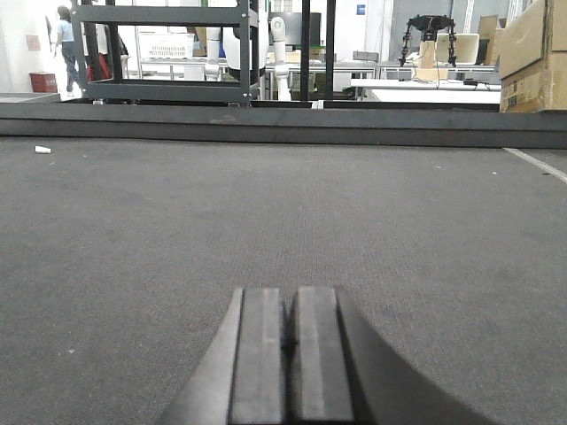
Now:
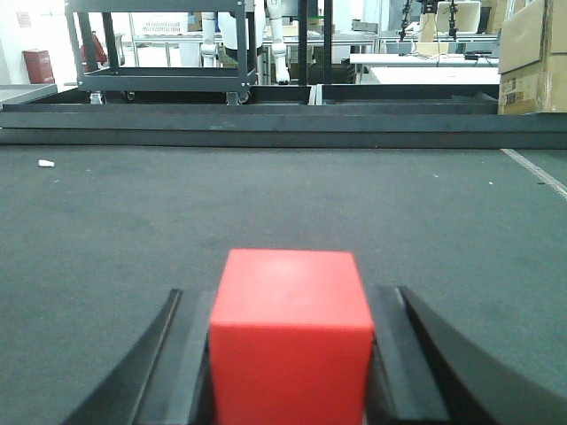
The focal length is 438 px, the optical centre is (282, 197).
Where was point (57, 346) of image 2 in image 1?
[37, 295]
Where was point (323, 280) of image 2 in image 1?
moved
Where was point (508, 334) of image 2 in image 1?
[518, 293]
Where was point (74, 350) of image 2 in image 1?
[55, 298]
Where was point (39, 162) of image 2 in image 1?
[36, 148]
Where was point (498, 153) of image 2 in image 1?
[501, 151]
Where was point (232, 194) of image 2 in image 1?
[230, 177]
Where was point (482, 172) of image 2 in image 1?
[485, 165]
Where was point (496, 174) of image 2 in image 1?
[500, 167]
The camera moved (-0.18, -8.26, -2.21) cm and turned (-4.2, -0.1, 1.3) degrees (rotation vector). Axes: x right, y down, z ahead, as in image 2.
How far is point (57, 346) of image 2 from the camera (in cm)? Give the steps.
In image 1: (37, 295)
Lens distortion: small
Without the rotation = (37, 295) rotated by (4.2, 0.1, -1.3) degrees = (43, 267)
Parallax in y = 267 - 346 = -79 px
Pixels from centre = 267 - 197 = 70 px
Depth = (focal length * move down - pixels from centre * move ahead) / parallax = (438 * (-8.26) - 70 * (-2.21)) / (-79) = (-3617.88 - (-154.7)) / (-79) = -3463.18 / (-79) = 43.8 cm
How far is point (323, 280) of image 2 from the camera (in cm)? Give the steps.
In image 1: it moved, so can't triangulate
Depth: about 10.3 cm
